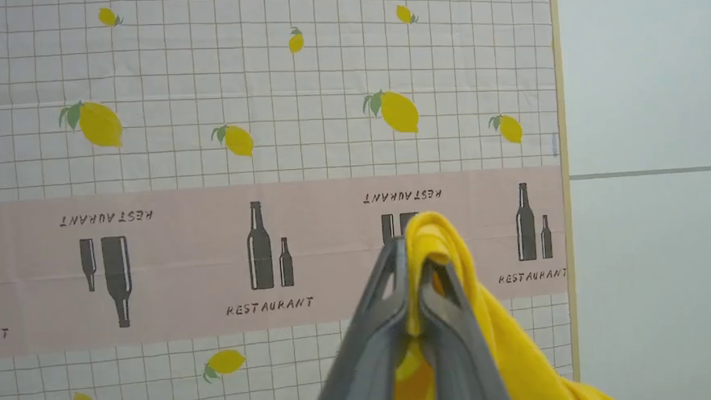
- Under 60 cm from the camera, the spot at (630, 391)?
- No
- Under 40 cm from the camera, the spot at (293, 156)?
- No
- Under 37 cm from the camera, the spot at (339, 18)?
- No
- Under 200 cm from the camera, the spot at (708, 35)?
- Yes
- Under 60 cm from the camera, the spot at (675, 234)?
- No
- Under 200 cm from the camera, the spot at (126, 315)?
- Yes
